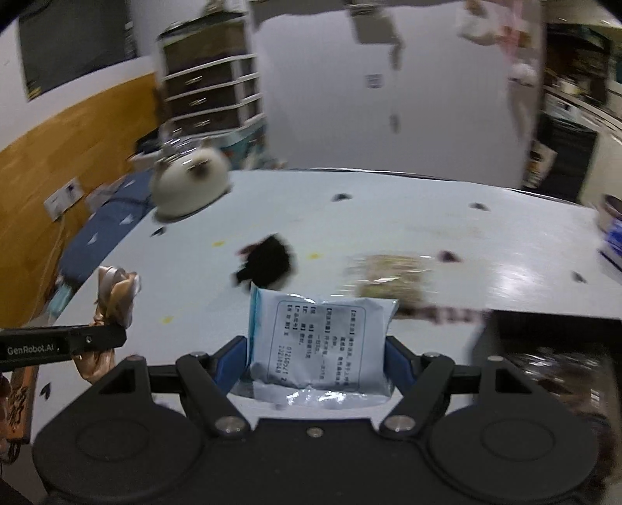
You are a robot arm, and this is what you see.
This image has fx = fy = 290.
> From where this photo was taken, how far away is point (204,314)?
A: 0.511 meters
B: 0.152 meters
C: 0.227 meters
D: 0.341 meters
D
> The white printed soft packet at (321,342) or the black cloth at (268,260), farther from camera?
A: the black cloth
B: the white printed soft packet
A
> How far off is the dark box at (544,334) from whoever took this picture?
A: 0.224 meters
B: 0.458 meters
A
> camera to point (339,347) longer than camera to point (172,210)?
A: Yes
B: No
B
